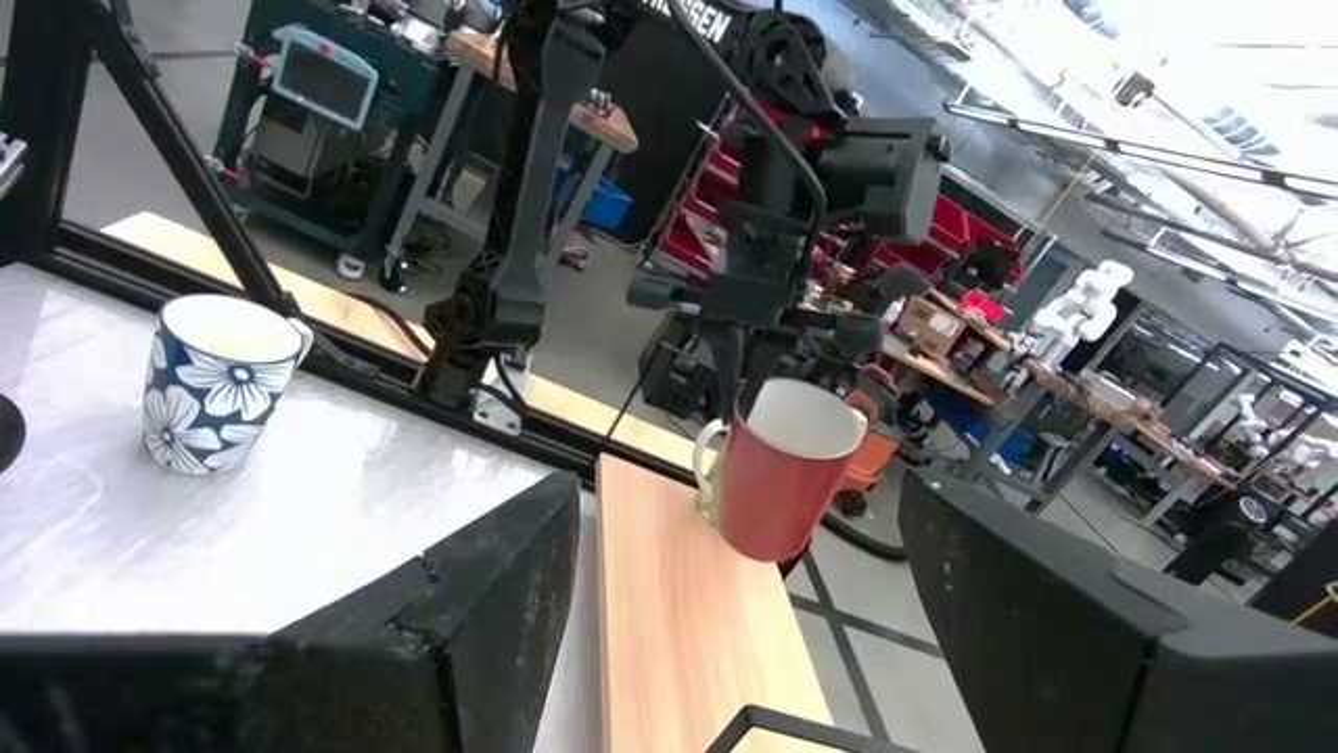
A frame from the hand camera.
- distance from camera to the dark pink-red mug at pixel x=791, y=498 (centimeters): 50.1
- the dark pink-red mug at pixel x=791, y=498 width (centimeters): 9.0
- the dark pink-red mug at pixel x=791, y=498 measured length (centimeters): 14.3
